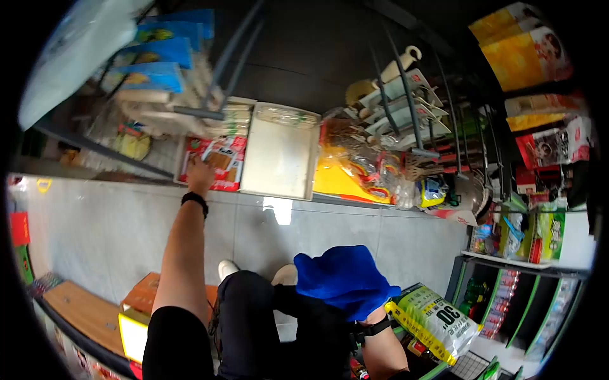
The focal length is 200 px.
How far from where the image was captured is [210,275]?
75.0 cm

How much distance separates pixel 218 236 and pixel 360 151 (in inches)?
27.35

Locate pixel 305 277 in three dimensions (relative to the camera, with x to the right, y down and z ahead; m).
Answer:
(0.002, 0.156, 0.323)

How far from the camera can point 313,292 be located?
0.315m

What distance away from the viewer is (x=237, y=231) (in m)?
0.829

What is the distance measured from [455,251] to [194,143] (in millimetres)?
1954

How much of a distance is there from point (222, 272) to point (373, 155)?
2.572 ft

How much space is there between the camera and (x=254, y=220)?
0.861 metres

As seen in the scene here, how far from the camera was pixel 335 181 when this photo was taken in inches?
34.31

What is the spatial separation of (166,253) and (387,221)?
1.113 meters

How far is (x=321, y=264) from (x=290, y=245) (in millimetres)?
621

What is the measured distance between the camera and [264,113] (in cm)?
66.8

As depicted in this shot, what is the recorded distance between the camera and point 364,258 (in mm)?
285

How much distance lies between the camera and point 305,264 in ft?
1.096

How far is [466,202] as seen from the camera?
26.96 inches

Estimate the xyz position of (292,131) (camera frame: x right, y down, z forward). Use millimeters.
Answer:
(-44, -222, 721)

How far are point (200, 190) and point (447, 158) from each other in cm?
62.4

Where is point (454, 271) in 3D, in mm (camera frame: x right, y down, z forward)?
(1293, 696, 1189)
